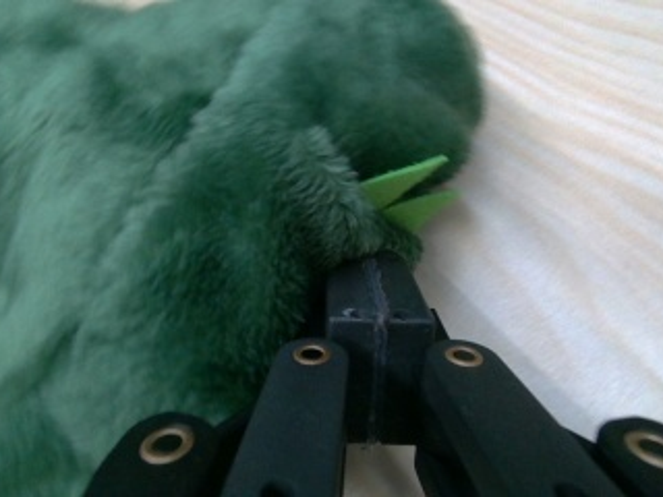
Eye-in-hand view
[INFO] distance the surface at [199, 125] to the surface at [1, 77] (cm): 4.9
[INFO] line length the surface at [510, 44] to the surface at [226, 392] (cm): 15.4
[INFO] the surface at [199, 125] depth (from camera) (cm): 8.3
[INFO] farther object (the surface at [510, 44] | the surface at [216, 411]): surface at [510, 44]
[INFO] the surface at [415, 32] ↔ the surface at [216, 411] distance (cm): 8.9
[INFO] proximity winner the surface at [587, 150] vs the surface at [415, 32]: surface at [415, 32]
